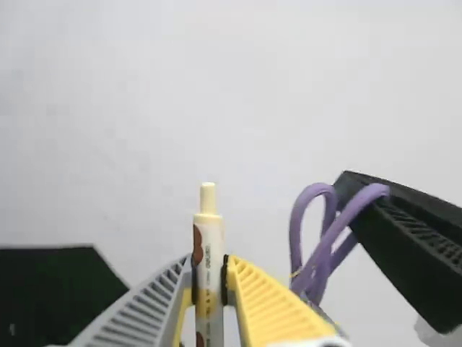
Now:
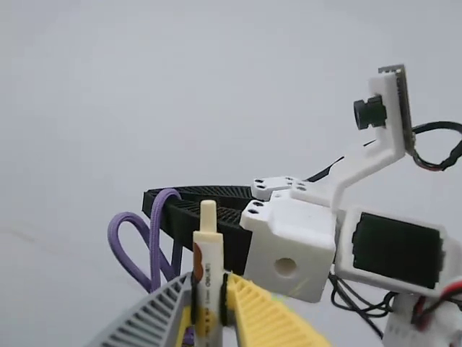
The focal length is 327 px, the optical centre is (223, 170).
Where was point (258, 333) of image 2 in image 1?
on the gripper
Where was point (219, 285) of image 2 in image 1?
on the gripper
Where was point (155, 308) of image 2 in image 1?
on the gripper
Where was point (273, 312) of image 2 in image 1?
on the gripper
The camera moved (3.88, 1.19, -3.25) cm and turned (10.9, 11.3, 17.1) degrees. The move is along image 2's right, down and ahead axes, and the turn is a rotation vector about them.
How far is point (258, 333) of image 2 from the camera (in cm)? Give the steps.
Match in image 1: it moves with the camera, so can't triangulate
Depth ≈ 8.5 cm
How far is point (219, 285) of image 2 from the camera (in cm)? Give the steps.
Match in image 1: it moves with the camera, so can't triangulate
Depth ≈ 12.1 cm
